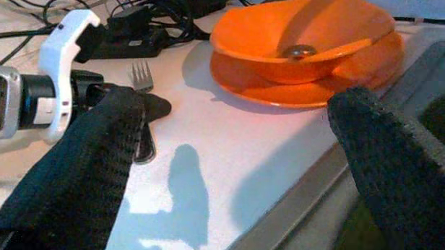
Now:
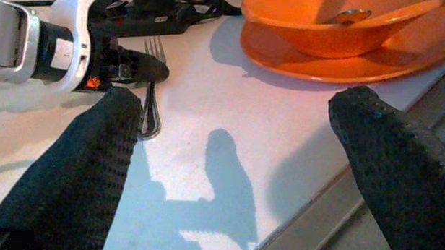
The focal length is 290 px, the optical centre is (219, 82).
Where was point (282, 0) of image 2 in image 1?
[247, 30]
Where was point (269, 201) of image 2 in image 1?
[232, 213]
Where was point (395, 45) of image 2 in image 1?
[342, 73]
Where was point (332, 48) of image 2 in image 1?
[289, 76]
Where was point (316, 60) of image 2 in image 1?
[276, 86]
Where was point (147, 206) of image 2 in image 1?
hidden
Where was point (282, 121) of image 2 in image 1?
[245, 141]
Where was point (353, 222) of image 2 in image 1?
[300, 228]
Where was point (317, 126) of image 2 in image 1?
[275, 146]
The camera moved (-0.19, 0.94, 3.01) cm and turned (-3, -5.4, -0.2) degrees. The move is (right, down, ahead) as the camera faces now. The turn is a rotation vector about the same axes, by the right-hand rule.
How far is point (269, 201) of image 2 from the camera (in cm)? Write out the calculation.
In image 1: (232, 213)
Lens distortion: small
Without the rotation = (232, 213) rotated by (3, 5.4, 0.2) degrees = (259, 196)
Shift in x = 259 - 269 = -10 px
Pixels from centre = 259 - 219 = 40 px
Depth = (focal length * move right - pixels from centre * move ahead) / shift = (290 * (-0.19) - 40 * 3.01) / (-10) = (-55.1 - 120.4) / (-10) = -175.5 / (-10) = 17.6 cm
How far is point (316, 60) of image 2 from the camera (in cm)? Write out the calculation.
In image 1: (276, 86)
Lens distortion: small
Without the rotation = (276, 86) rotated by (3, 5.4, 0.2) degrees = (305, 71)
Shift in x = 305 - 316 = -11 px
Pixels from centre = 305 - 219 = 86 px
Depth = (focal length * move right - pixels from centre * move ahead) / shift = (290 * (-0.19) - 86 * 3.01) / (-11) = (-55.1 - 258.86) / (-11) = -313.96 / (-11) = 28.5 cm
